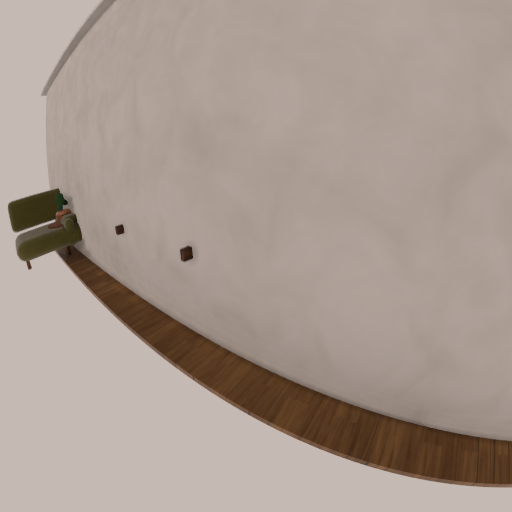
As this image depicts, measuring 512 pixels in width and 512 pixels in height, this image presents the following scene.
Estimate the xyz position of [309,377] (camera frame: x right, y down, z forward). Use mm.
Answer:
(305, 692, 1235)

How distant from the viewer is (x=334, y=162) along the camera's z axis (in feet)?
2.649

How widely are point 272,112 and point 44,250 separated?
3.174 metres

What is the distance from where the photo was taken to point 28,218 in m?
2.619

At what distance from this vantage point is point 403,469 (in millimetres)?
692

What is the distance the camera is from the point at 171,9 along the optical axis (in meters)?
0.873

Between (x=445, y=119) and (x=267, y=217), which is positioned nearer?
(x=445, y=119)

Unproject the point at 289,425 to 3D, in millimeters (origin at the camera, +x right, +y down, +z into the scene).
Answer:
(175, 884, 1037)

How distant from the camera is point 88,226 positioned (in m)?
2.440

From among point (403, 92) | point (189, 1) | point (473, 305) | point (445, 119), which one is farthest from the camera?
point (189, 1)

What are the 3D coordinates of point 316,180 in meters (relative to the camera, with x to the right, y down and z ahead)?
(0.231, -0.288, 0.871)

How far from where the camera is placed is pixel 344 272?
0.931m

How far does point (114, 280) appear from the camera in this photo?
233.2 centimetres

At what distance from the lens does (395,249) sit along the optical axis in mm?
785

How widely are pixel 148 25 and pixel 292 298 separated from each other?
2017mm

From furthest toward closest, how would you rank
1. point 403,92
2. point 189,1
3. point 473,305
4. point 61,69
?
point 61,69 → point 189,1 → point 473,305 → point 403,92

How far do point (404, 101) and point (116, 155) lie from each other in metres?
1.933

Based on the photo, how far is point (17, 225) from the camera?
8.092 ft

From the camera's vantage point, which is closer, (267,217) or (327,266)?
(327,266)

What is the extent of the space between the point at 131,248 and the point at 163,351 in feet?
3.022

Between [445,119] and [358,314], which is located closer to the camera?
[445,119]

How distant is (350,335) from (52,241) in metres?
3.400

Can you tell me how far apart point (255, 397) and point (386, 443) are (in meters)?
0.787
